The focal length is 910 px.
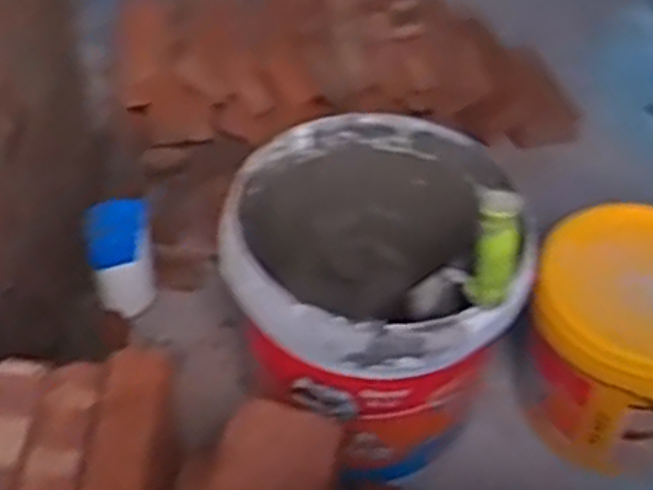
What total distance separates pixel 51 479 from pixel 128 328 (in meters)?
0.545

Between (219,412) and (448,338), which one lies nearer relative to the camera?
(448,338)

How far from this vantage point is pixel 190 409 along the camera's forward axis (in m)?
1.157

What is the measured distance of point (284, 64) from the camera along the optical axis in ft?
4.597

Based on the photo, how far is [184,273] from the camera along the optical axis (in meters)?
1.301

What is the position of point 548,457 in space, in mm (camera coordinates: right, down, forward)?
(276, 264, 1131)

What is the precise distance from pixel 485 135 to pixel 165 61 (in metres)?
0.539

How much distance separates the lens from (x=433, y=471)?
1.088 meters

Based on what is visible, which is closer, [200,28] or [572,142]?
[200,28]

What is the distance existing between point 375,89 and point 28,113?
577 millimetres

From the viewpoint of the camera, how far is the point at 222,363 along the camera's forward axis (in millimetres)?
1206

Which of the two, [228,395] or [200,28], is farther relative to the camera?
[200,28]

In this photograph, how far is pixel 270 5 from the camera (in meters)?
1.360

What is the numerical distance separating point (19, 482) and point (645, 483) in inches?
30.28

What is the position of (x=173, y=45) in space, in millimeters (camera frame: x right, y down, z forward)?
(-231, -299, 1386)

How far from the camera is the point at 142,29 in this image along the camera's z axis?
1.372 meters

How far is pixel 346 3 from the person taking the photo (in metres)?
1.366

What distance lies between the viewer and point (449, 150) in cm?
105.0

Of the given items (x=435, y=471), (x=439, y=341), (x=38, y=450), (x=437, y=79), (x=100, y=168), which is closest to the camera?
(x=38, y=450)

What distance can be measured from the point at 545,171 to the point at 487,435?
57.4cm

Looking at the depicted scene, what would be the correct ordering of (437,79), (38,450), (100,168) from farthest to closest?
(437,79) > (100,168) > (38,450)

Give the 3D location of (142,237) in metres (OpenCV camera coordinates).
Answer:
(-0.240, -0.010, 1.192)

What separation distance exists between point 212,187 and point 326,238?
254 mm
